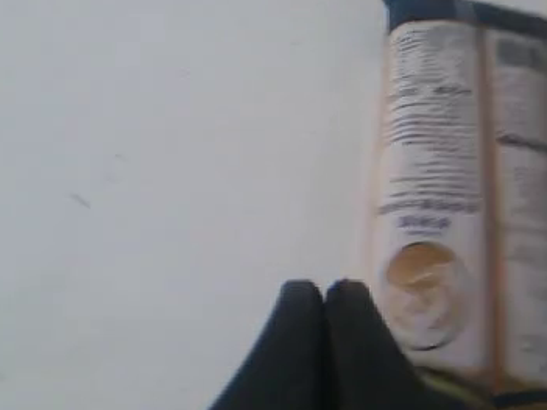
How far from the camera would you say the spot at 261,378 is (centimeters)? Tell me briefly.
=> 8.9 centimetres, roughly.
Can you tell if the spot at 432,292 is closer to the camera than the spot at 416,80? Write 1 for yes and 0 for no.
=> 1
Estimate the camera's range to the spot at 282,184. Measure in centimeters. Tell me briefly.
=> I'd estimate 33.4 centimetres.
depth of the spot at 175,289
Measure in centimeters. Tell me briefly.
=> I'd estimate 29.3 centimetres.
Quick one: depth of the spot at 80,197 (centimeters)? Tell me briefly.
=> 32.0 centimetres from the camera.
